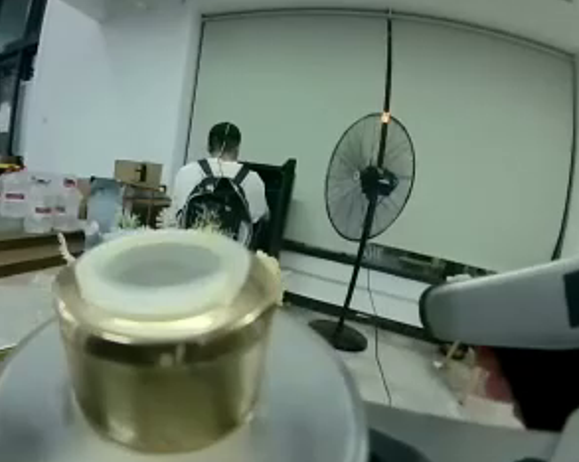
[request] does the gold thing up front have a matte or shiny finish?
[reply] It has a shiny, reflective metallic finish.
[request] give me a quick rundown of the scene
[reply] It's an indoor room with white walls and large pale panels or blinds across the back. A gold-colored object with a whitish ring on top fills the lower left foreground, and a black fan stands on the floor behind it. A person with a backpack is facing away toward the back, with boxes and plastic bottles off to the left.
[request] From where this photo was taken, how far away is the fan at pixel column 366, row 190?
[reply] 1.98 metres
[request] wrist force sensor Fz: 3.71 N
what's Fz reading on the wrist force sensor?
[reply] Fz is reading 3.71 N.
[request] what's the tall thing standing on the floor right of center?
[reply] a black pedestal fan
